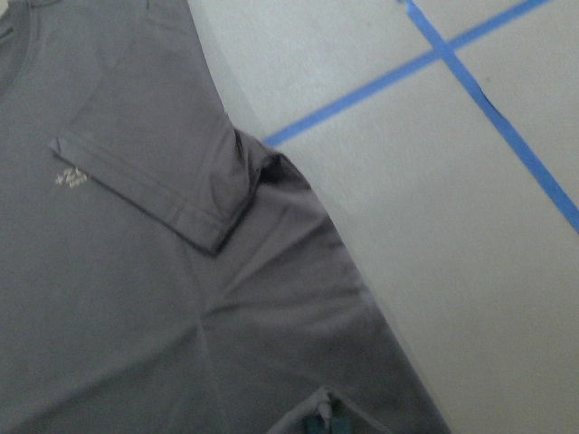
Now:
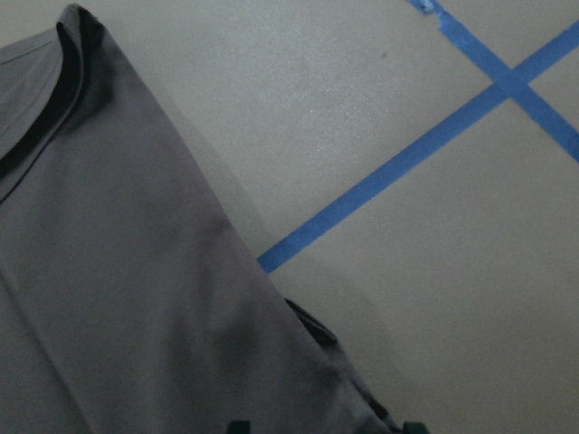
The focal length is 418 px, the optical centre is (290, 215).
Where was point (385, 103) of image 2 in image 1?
[364, 53]
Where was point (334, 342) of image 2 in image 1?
[308, 188]
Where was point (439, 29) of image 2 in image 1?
[406, 12]
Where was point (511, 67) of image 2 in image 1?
[446, 41]
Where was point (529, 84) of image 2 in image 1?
[455, 52]
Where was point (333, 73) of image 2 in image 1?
[334, 31]
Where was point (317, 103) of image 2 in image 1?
[321, 48]
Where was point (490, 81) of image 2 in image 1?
[432, 48]
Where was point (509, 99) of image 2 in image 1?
[441, 59]
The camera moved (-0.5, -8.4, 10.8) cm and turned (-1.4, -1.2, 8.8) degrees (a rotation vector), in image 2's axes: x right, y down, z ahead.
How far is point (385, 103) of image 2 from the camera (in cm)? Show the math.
Match in image 1: (364, 53)
Lens distortion: small
Corrected for the turn = (364, 53) rotated by (1.4, 1.2, -8.8) degrees = (347, 30)
Parallax in y = 30 − 103 = -73 px
Pixels from centre = 30 − 215 = -185 px
Depth = (focal length × move down − pixels from centre × move ahead) ÷ parallax = (418 × (-8.4) − (-185) × 10.8) ÷ (-73) = (-3511.2 − (-1998)) ÷ (-73) = -1513.2 ÷ (-73) = 20.7 cm
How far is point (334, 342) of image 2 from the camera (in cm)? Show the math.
Match in image 1: (308, 188)
Lens distortion: small
Corrected for the turn = (308, 188) rotated by (1.4, 1.2, -8.8) degrees = (312, 175)
Parallax in y = 175 − 342 = -167 px
Pixels from centre = 175 − 215 = -40 px
Depth = (focal length × move down − pixels from centre × move ahead) ÷ parallax = (418 × (-8.4) − (-40) × 10.8) ÷ (-167) = (-3511.2 − (-432)) ÷ (-167) = -3079.2 ÷ (-167) = 18.4 cm
